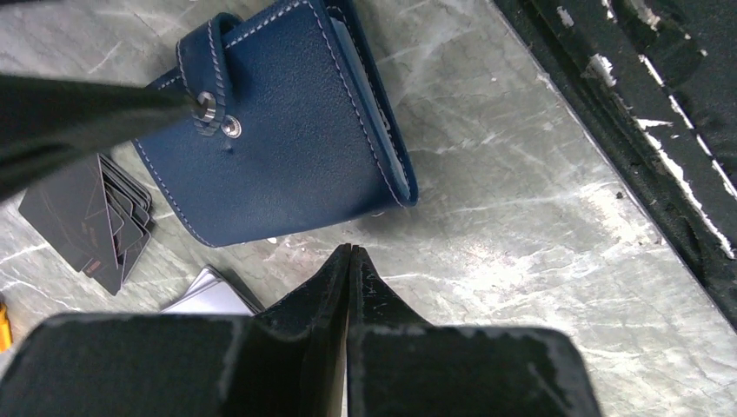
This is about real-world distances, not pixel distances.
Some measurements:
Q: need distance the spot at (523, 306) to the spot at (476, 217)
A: approx. 4.3 centimetres
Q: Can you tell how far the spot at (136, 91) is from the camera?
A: approx. 10.7 centimetres
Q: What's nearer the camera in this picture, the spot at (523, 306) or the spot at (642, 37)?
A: the spot at (642, 37)
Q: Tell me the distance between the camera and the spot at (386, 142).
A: approx. 12.3 centimetres
